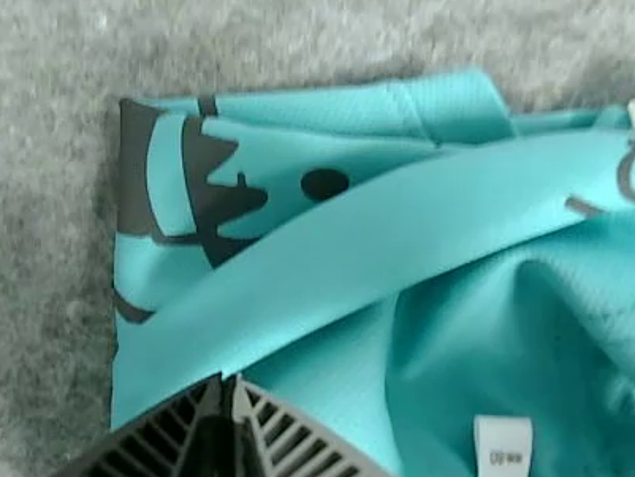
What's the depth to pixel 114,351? 0.177 m.
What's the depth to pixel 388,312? 0.154 m.
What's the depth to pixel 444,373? 0.159 m.
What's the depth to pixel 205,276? 0.167 m.
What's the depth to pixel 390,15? 0.195 m.
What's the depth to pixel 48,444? 0.173 m.
